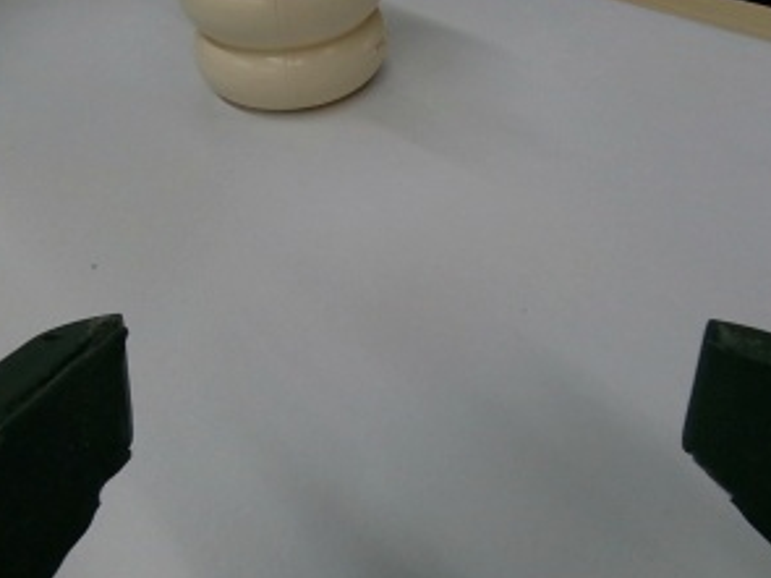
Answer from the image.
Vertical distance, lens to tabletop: 0.162 m
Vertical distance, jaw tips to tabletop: 0.070 m
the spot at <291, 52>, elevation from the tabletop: 0.033 m
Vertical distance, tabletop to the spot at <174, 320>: 0.000 m
